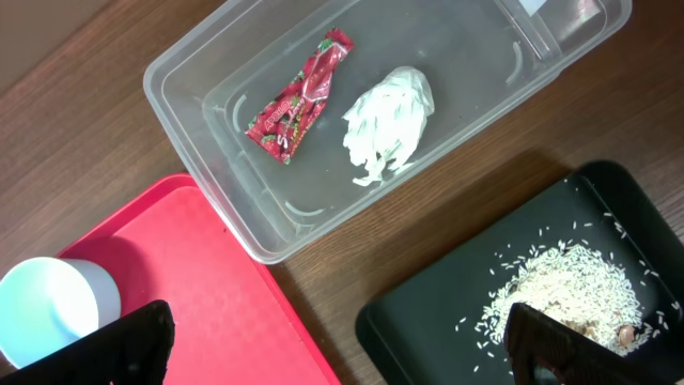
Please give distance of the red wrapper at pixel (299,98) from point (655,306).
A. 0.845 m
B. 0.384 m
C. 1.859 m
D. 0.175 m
B
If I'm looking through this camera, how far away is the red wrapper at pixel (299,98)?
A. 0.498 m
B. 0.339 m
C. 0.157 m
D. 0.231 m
B
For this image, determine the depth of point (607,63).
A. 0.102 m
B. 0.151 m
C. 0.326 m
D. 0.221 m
C
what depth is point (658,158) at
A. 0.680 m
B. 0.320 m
B
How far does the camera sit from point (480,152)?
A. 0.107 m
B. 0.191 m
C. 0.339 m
C
